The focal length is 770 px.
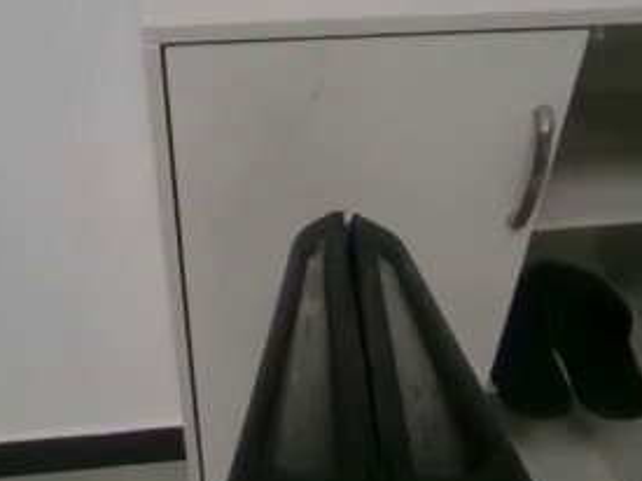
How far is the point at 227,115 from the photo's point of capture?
48.5 cm

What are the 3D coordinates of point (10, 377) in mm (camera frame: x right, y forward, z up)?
(-441, 1050, -193)

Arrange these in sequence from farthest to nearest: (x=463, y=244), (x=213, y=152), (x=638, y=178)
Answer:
(x=638, y=178) > (x=463, y=244) > (x=213, y=152)

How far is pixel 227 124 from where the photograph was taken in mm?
489

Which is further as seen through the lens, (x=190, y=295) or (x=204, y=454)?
(x=204, y=454)

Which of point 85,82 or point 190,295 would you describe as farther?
point 85,82

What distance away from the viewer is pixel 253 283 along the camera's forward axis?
583 mm

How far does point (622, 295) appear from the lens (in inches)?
39.68

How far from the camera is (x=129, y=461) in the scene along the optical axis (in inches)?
47.10

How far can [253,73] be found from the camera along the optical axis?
0.471 m

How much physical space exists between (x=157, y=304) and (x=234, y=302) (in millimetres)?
450

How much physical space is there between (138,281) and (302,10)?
1.953 ft

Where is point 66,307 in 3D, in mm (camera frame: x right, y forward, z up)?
(-337, 987, -88)

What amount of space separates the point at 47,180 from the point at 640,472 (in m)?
0.819

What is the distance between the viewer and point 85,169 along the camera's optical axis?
0.862 m

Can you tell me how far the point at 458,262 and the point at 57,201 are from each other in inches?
19.74

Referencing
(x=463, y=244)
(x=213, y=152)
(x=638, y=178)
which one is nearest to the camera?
(x=213, y=152)

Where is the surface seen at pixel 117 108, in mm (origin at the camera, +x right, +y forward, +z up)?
(-222, 824, 143)

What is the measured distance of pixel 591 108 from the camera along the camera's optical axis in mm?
891

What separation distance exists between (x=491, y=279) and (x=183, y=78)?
0.313m

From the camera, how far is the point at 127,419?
115.0 cm

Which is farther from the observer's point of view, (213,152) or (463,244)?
(463,244)

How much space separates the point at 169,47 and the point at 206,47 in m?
0.022
